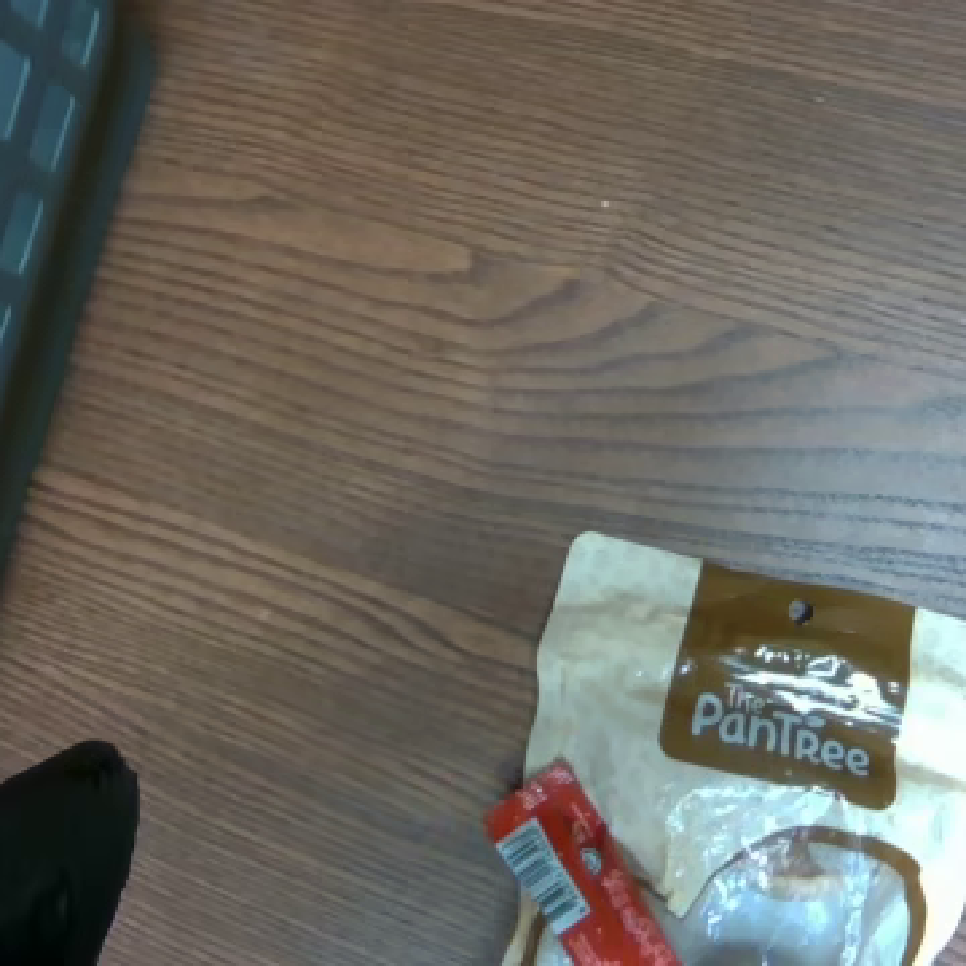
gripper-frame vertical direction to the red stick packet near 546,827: down
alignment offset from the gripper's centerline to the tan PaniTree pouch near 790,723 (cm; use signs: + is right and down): [6.4, 11.0]
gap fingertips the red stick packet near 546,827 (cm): 19.2
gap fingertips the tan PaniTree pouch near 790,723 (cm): 18.6
